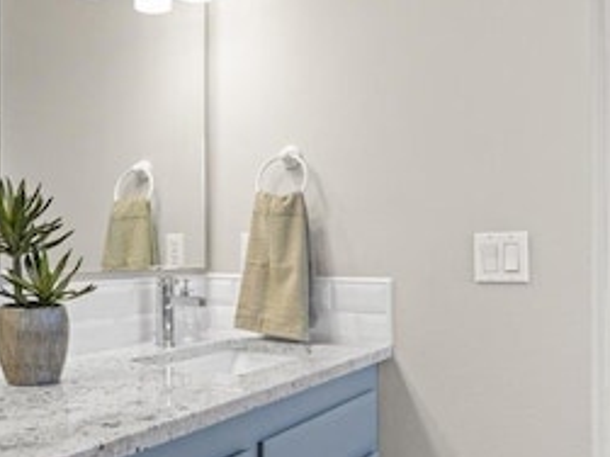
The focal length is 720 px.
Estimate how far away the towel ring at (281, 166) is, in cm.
199.7
